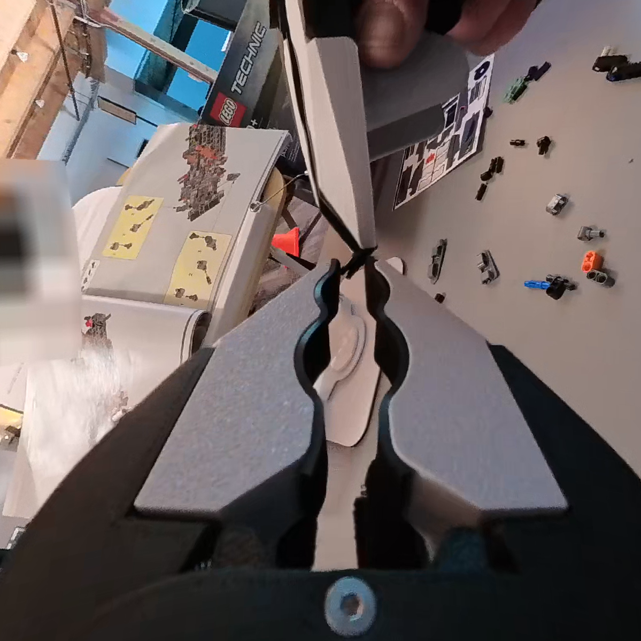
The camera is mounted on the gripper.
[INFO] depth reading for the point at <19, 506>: 462 mm
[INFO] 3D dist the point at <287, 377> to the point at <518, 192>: 349 mm
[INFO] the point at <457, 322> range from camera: 100 mm
